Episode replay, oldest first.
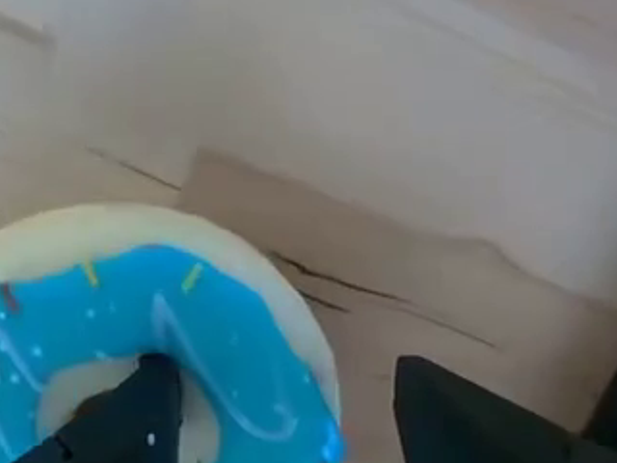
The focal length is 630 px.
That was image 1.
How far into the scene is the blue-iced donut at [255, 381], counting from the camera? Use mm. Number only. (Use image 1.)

100

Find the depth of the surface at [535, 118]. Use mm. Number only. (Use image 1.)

132

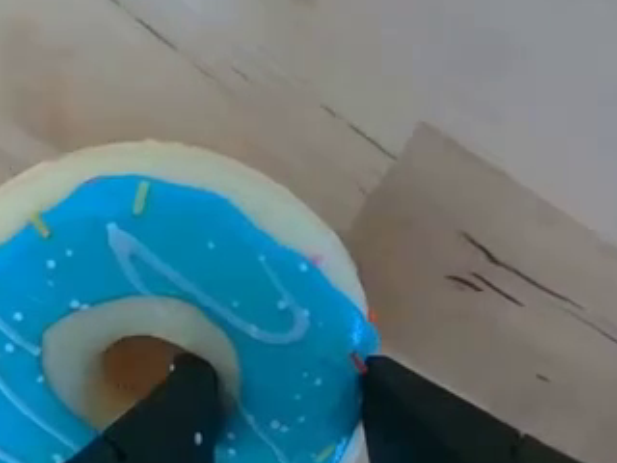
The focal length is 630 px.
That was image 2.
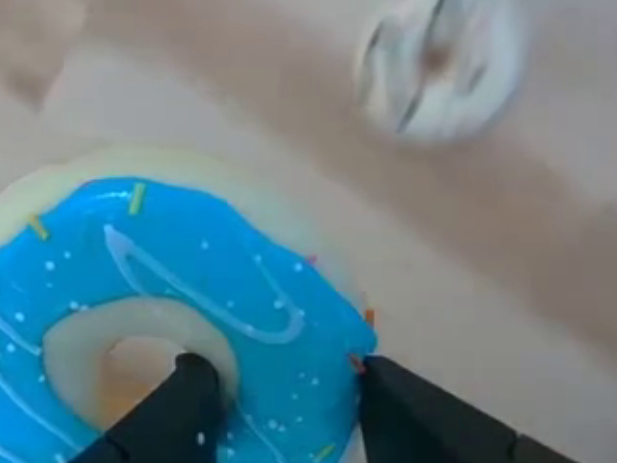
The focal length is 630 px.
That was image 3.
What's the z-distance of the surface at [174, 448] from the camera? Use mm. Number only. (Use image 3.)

69

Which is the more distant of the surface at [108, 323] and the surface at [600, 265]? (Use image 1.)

surface at [600, 265]

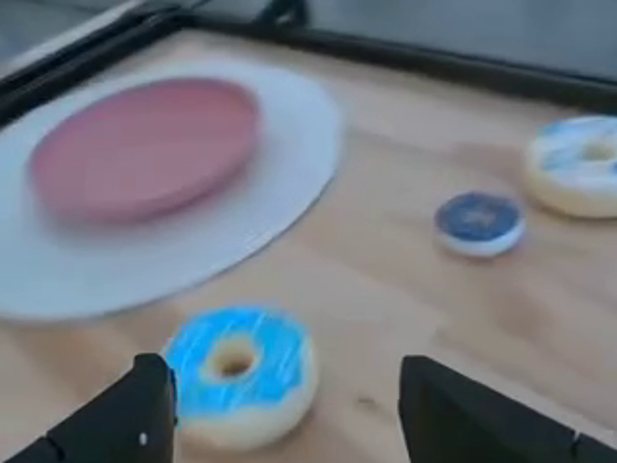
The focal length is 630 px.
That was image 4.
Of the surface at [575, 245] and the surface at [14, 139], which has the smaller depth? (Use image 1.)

surface at [14, 139]

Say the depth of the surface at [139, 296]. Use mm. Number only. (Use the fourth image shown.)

393

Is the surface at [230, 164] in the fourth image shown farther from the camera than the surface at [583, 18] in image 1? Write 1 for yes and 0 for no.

1

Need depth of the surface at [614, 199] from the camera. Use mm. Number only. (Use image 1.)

139

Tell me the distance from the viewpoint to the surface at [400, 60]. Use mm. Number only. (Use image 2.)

129

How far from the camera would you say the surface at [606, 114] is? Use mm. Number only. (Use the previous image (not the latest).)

204

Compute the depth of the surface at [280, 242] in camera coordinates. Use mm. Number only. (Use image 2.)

94

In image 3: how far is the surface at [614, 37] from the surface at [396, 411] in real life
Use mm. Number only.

160

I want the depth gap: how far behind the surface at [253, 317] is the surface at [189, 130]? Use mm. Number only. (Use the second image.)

33

